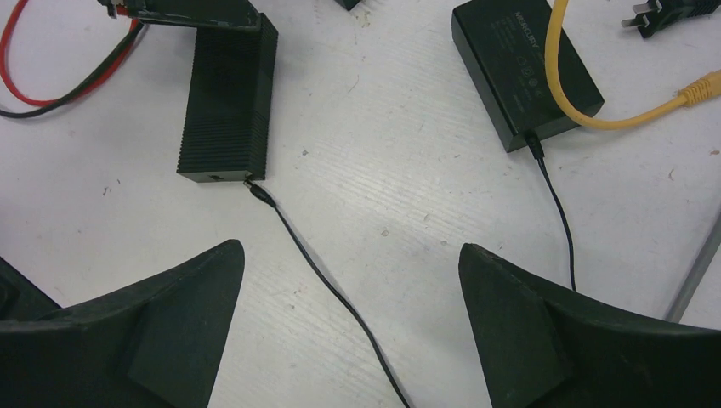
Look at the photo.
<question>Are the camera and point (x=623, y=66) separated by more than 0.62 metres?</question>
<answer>Nope</answer>
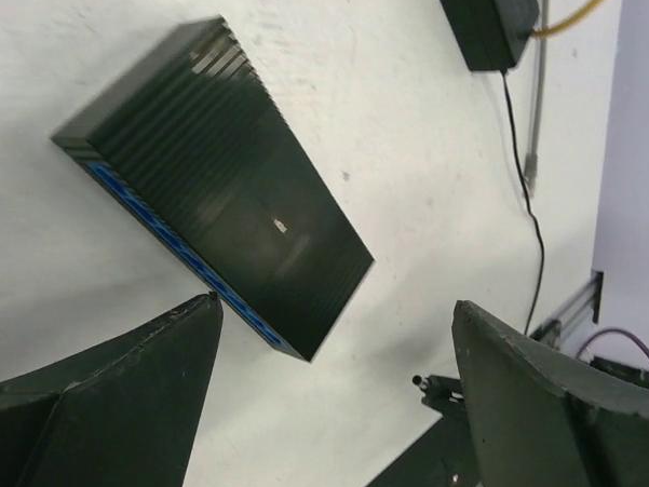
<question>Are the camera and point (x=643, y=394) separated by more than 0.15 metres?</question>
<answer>Nope</answer>
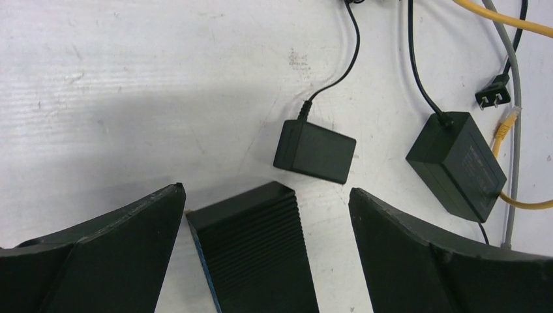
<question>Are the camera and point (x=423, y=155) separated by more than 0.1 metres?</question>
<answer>Yep</answer>
